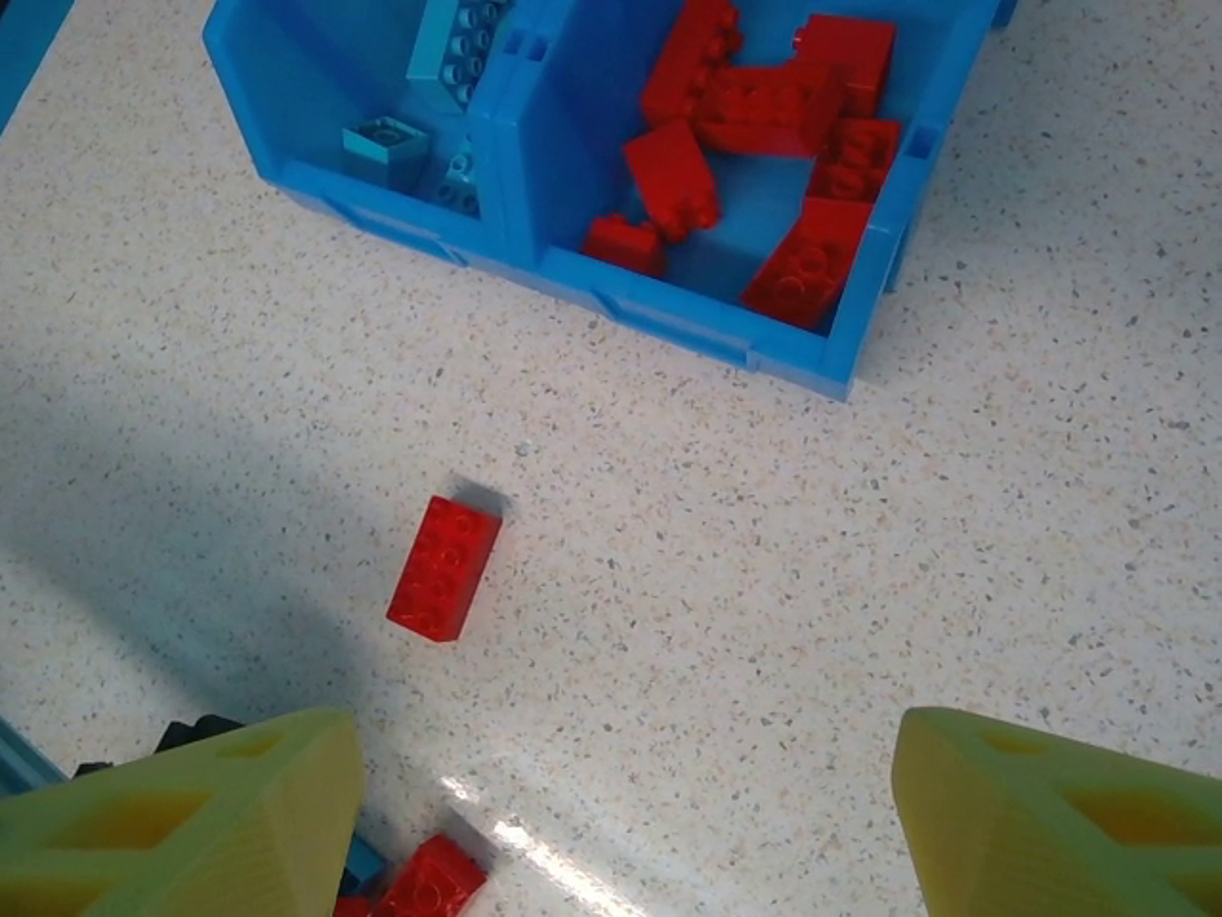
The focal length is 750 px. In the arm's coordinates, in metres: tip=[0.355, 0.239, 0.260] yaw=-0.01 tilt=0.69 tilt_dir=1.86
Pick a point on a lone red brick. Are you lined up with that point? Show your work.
Lone red brick: at (443, 566)
Spot straight below the gripper: (758, 649)
Error right in the picture ≈ -0.142 m
Error up in the picture ≈ 0.040 m
Picture right, in the arm's axes = (cos(yaw), sin(yaw)) = (cos(-0.01), sin(-0.01)) = (1.000, -0.010)
Picture up, in the arm's axes = (-sin(yaw), cos(yaw)) = (0.010, 1.000)
Move = error right · picture right + error up · picture up = -0.142 · (1.000, -0.010) + 0.040 · (0.010, 1.000) = (-0.142, 0.041) m
New position = tip + move = (0.355, 0.239) + (-0.142, 0.041) = (0.213, 0.280) m
Length of the move = √((-0.142)² + 0.041²) = 0.148 m
Lined up (within 0.02 m)? 0.148 ≥ 0.02, so no
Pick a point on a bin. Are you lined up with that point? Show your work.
Bin: at (707, 316)
Spot straight below the gripper: (758, 649)
Error right in the picture ≈ -0.010 m
Error up in the picture ≈ 0.134 m
Picture right, in the arm's axes = (cos(yaw), sin(yaw)) = (cos(-0.01), sin(-0.01)) = (1.000, -0.010)
Picture up, in the arm's axes = (-sin(yaw), cos(yaw)) = (0.010, 1.000)
Move = error right · picture right + error up · picture up = -0.010 · (1.000, -0.010) + 0.134 · (0.010, 1.000) = (-0.009, 0.134) m
New position = tip + move = (0.355, 0.239) + (-0.009, 0.134) = (0.346, 0.373) m
Length of the move = √((-0.009)² + 0.134²) = 0.134 m
Lined up (within 0.02 m)? 0.134 ≥ 0.02, so no
